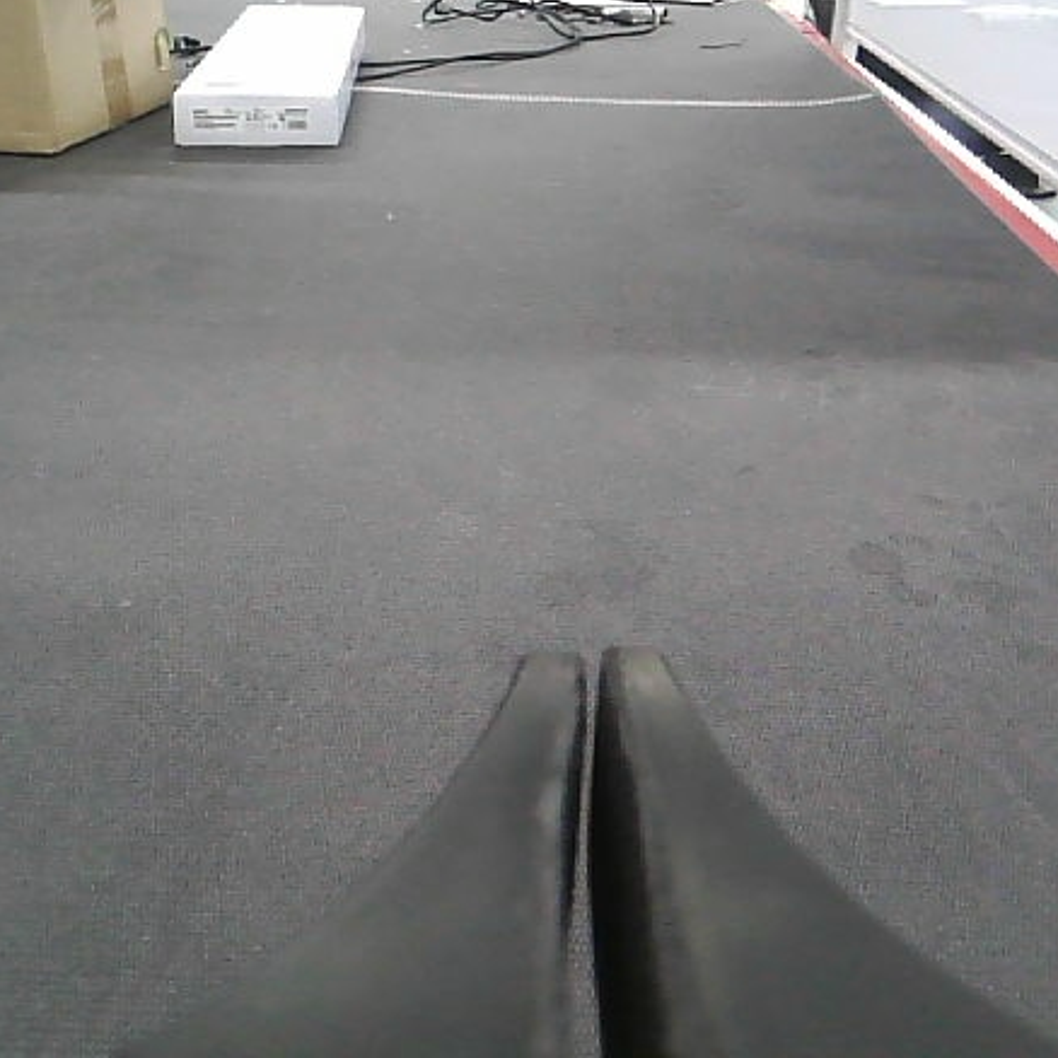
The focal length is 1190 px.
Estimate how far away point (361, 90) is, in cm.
129.3
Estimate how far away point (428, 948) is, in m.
0.07
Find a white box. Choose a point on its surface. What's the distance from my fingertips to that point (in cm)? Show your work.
Where the fingertips would meet: at (597, 736), depth ~ 12.0 cm
White box: at (317, 44), depth ~ 124.4 cm
Forward = object depth - fingertip depth = 124.4 - 12.0 = 112.4 cm
Right of the fingertips ~ -29.0 cm
Down from the fingertips ~ -43.9 cm
Straight-line distance = sqrt(forward**2 + right**2 + down**2) = sqrt(112.4**2 + (-29.0)**2 + (-43.9)**2) = 124.1 cm
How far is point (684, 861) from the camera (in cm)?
7.9
